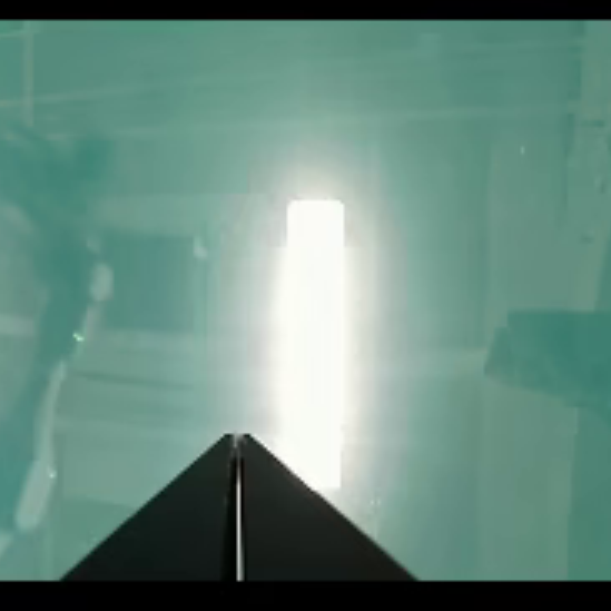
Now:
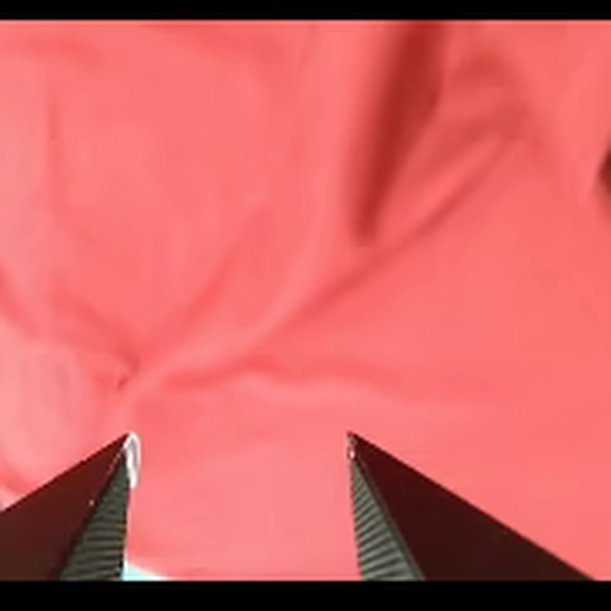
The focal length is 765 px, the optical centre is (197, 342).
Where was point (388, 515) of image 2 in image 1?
on the gripper
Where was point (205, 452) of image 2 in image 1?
hidden
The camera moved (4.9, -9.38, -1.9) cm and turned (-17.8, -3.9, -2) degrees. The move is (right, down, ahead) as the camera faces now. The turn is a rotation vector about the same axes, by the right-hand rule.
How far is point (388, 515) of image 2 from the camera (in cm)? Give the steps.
In image 1: it moves with the camera, so can't triangulate
Depth ~ 14.5 cm
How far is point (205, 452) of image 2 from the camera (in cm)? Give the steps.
In image 1: hidden, so can't triangulate
Depth ~ 41.6 cm
